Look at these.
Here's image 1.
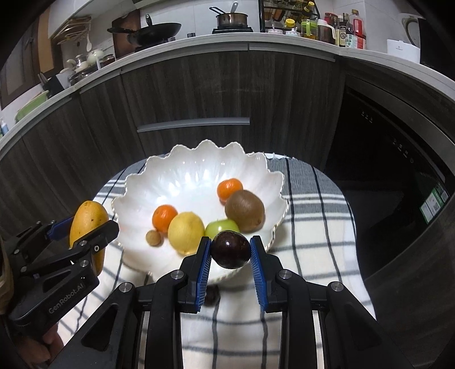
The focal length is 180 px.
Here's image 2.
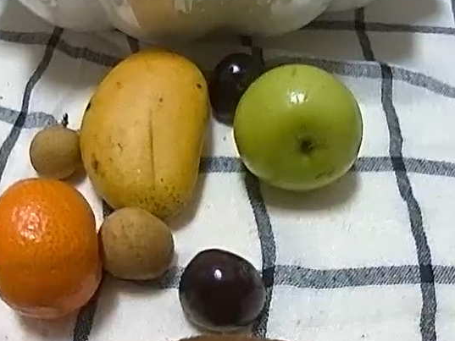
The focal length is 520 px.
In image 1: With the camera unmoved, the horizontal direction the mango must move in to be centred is right.
